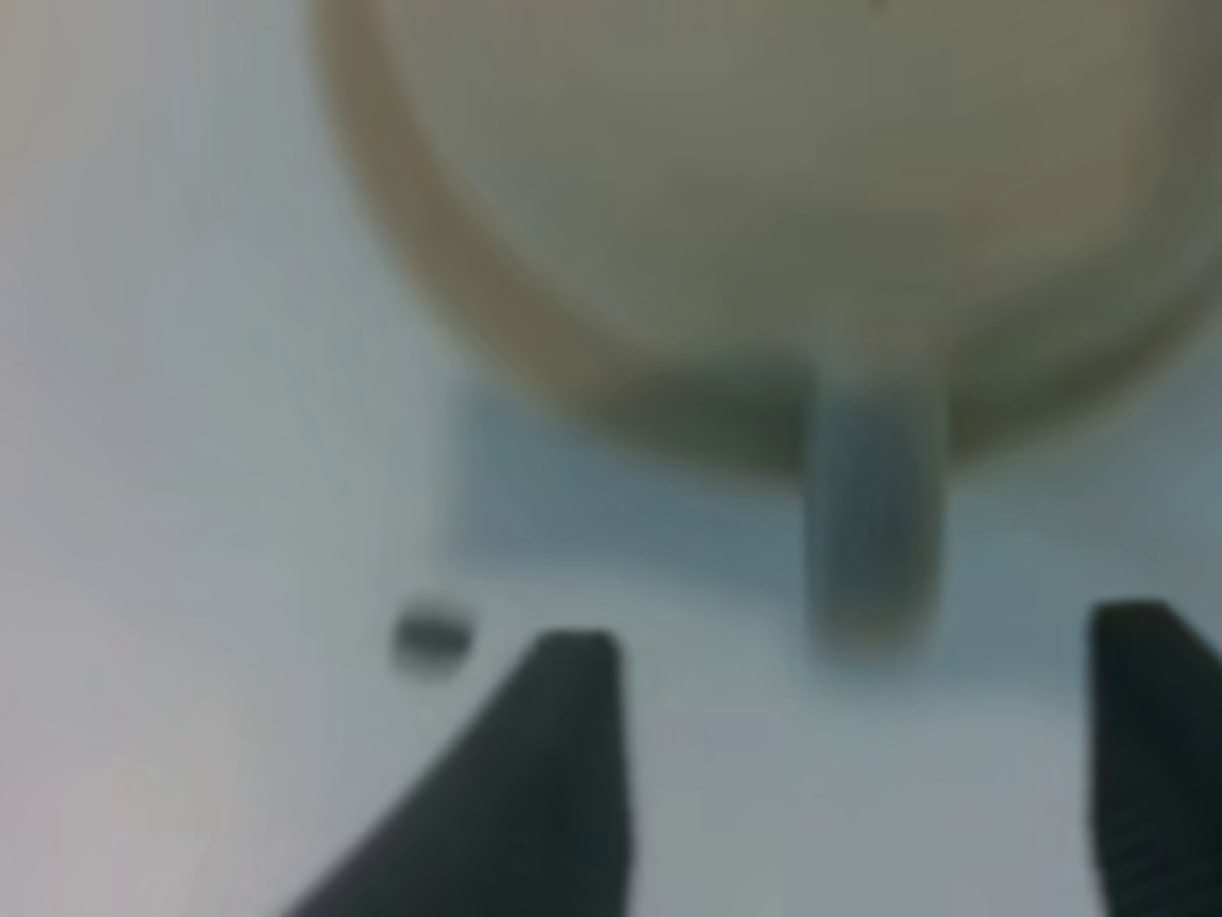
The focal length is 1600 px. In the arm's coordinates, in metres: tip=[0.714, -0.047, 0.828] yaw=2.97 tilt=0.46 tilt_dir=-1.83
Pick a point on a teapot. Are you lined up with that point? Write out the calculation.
Teapot: at (854, 46)
Going straight down, the gripper lands at: (759, 568)
Offset right in the picture ≈ 0.011 m
Offset up in the picture ≈ 0.065 m
Picture right, in the arm's axes = (cos(yaw), sin(yaw)) = (cos(2.97), sin(2.97)) = (-0.985, 0.171)
Picture up, in the arm's axes = (-sin(yaw), cos(yaw)) = (-0.171, -0.985)
Move = offset right × picture right + offset up × picture up = 0.011 × (-0.985, 0.171) + 0.065 × (-0.171, -0.985) = (-0.022, -0.062) m
Goal = tip + move = (0.714, -0.047) + (-0.022, -0.062) = (0.692, -0.109) m
Distance to move = √((-0.022)² + (-0.062)²) = 0.066 m
Lined up (within 0.02 m)? 0.066 ≥ 0.02, so no
